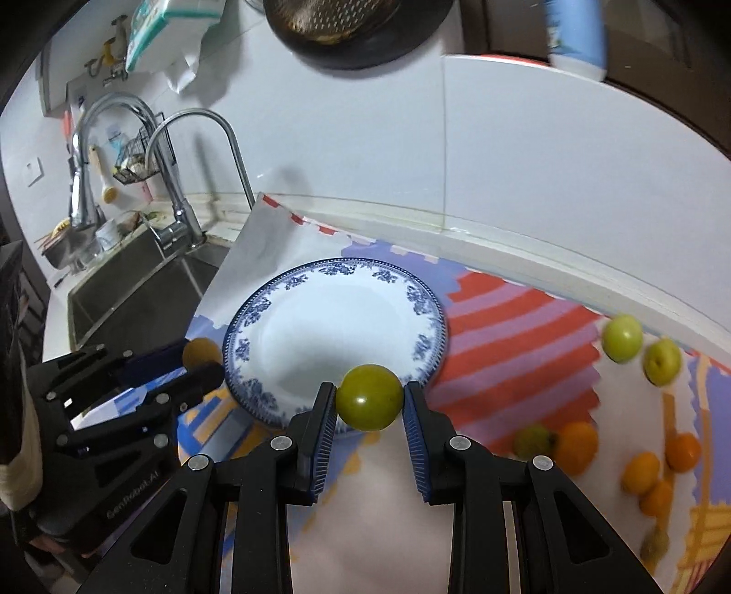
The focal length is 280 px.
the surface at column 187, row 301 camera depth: 38 cm
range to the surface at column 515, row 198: 24 cm
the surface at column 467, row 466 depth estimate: 7 cm
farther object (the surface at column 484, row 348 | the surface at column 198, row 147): the surface at column 198, row 147
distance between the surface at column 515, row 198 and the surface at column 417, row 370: 20 cm
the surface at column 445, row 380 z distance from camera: 22 cm
